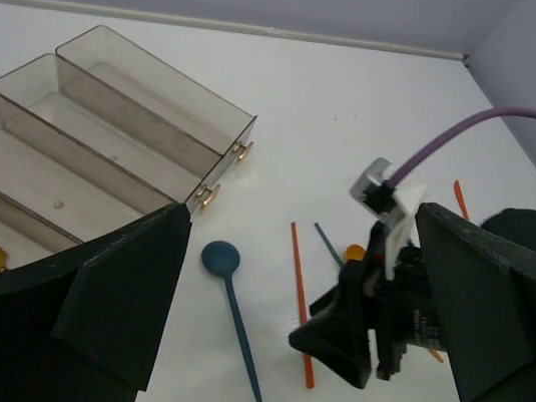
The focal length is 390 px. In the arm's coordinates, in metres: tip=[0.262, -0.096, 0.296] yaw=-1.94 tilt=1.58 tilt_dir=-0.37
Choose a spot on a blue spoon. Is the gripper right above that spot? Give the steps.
Blue spoon: pixel (219, 257)
Spot straight below the gripper: (190, 373)
Error right in the image ~ 0.007 m
Error up in the image ~ 0.114 m
Image right, in the arm's axes = (cos(yaw), sin(yaw)) = (cos(-1.94), sin(-1.94)) = (-0.361, -0.933)
Image up, in the arm's axes = (-sin(yaw), cos(yaw)) = (0.933, -0.361)
Move = error right * image right + error up * image up = 0.007 * (-0.361, -0.933) + 0.114 * (0.933, -0.361) = (0.104, -0.048) m
Target = tip + move = (0.262, -0.096) + (0.104, -0.048) = (0.366, -0.144) m
Distance to move = sqrt(0.104**2 + (-0.048)**2) = 0.115 m
Lined up (within 0.02 m)? 0.115 >= 0.02, so no
